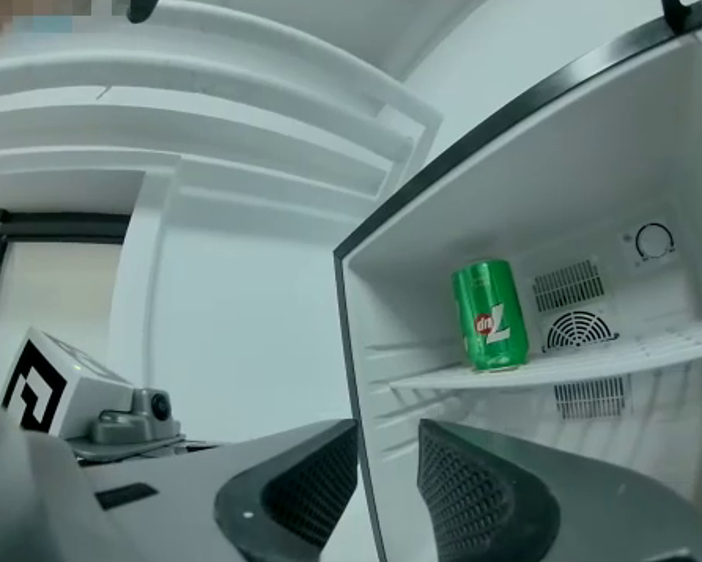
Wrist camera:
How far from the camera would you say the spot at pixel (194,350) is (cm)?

Looks like 68.6 cm.

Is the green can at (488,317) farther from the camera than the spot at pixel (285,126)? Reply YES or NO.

NO.

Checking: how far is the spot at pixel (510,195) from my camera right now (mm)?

It's about 173 mm away.

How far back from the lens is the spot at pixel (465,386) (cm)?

Somewhere near 17.1 cm.

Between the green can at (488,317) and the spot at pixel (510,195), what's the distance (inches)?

4.4 in

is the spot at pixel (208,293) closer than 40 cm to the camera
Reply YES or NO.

NO.

